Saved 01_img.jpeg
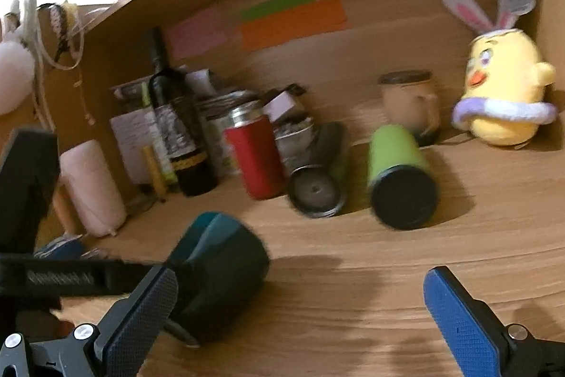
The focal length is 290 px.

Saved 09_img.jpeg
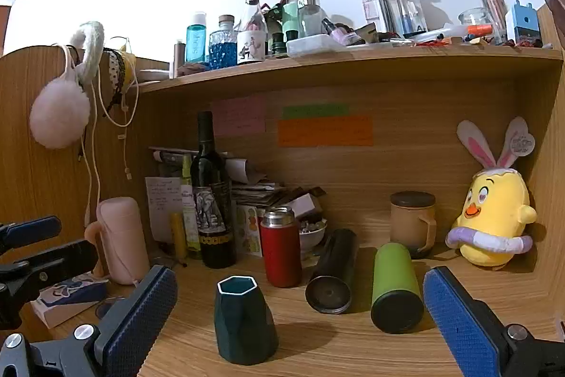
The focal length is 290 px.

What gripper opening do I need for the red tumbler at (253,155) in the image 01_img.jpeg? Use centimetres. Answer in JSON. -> {"answer_cm": 6.0}
